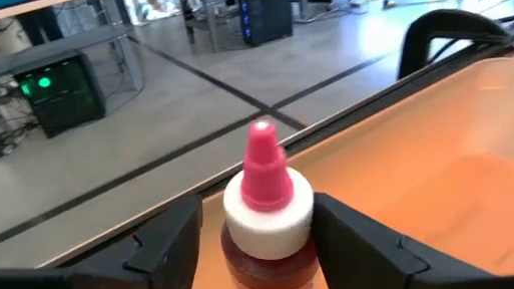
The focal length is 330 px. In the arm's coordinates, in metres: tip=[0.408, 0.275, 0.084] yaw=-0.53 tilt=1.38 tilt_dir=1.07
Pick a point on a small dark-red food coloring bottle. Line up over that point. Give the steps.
Small dark-red food coloring bottle: pixel (269, 262)
Going straight down, the gripper lands at: (258, 210)
Error right in the picture ≈ 0.002 m
Error up in the picture ≈ -0.017 m
Picture right, in the arm's axes = (cos(yaw), sin(yaw)) = (cos(-0.53), sin(-0.53)) = (0.863, -0.506)
Picture up, in the arm's axes = (-sin(yaw), cos(yaw)) = (0.506, 0.863)
Move = error right × picture right + error up × picture up = 0.002 × (0.863, -0.506) + (-0.017) × (0.506, 0.863) = (-0.007, -0.016) m
New position = tip + move = (0.408, 0.275) + (-0.007, -0.016) = (0.401, 0.259) m
Length of the move = √((-0.007)² + (-0.016)²) = 0.017 m
Lined up already (within 0.02 m)? 0.017 < 0.02, so yes
